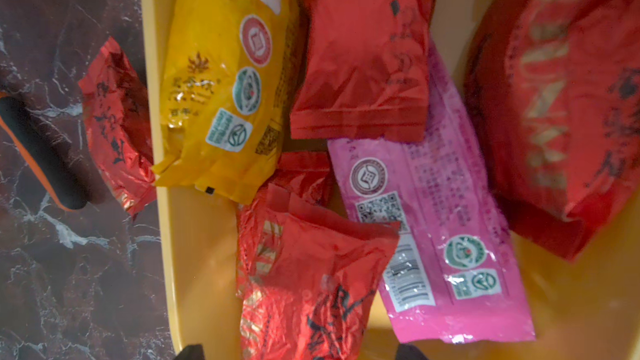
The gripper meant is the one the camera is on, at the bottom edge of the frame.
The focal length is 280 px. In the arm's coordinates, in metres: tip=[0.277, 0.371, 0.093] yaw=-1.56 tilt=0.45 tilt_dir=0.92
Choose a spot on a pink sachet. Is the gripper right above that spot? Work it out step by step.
Pink sachet: at (453, 292)
Going straight down, the gripper lands at: (316, 326)
Offset right in the picture ≈ 0.050 m
Offset up in the picture ≈ 0.011 m
Picture right, in the arm's axes = (cos(yaw), sin(yaw)) = (cos(-1.56), sin(-1.56)) = (0.011, -1.000)
Picture up, in the arm's axes = (-sin(yaw), cos(yaw)) = (1.000, 0.011)
Move = offset right × picture right + offset up × picture up = 0.050 × (0.011, -1.000) + 0.011 × (1.000, 0.011) = (0.012, -0.050) m
Goal = tip + move = (0.277, 0.371) + (0.012, -0.050) = (0.289, 0.321) m
Distance to move = √(0.012² + (-0.050)²) = 0.051 m
Lined up (within 0.02 m)? 0.051 ≥ 0.02, so no
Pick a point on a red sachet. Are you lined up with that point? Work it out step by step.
Red sachet: at (323, 257)
Going straight down, the gripper lands at: (316, 326)
Offset right in the picture ≈ 0.001 m
Offset up in the picture ≈ 0.026 m
Picture right, in the arm's axes = (cos(yaw), sin(yaw)) = (cos(-1.56), sin(-1.56)) = (0.011, -1.000)
Picture up, in the arm's axes = (-sin(yaw), cos(yaw)) = (1.000, 0.011)
Move = offset right × picture right + offset up × picture up = 0.001 × (0.011, -1.000) + 0.026 × (1.000, 0.011) = (0.026, -0.001) m
Goal = tip + move = (0.277, 0.371) + (0.026, -0.001) = (0.303, 0.370) m
Distance to move = √(0.026² + (-0.001)²) = 0.026 m
Lined up (within 0.02 m)? 0.026 ≥ 0.02, so no
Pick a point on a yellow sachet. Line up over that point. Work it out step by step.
Yellow sachet: at (237, 35)
Going straight down, the gripper lands at: (316, 326)
Offset right in the picture ≈ -0.026 m
Offset up in the picture ≈ 0.099 m
Picture right, in the arm's axes = (cos(yaw), sin(yaw)) = (cos(-1.56), sin(-1.56)) = (0.011, -1.000)
Picture up, in the arm's axes = (-sin(yaw), cos(yaw)) = (1.000, 0.011)
Move = offset right × picture right + offset up × picture up = -0.026 × (0.011, -1.000) + 0.099 × (1.000, 0.011) = (0.099, 0.027) m
Goal = tip + move = (0.277, 0.371) + (0.099, 0.027) = (0.376, 0.398) m
Distance to move = √(0.099² + 0.027²) = 0.103 m
Lined up to begin with (within 0.02 m)? 0.103 ≥ 0.02, so no
